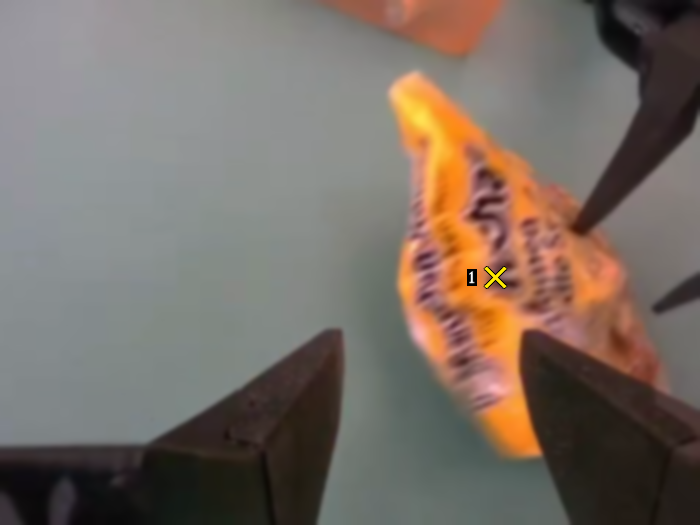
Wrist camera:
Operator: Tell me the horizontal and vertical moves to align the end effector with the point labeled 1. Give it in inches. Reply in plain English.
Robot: You point straight at the point labeled 1 after moving 0.8 in to the right and 0.1 in up.
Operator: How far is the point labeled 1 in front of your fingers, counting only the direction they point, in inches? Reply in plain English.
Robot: Along where the gripper points, the separation between its tips and the point labeled 1 is 1.5 in.
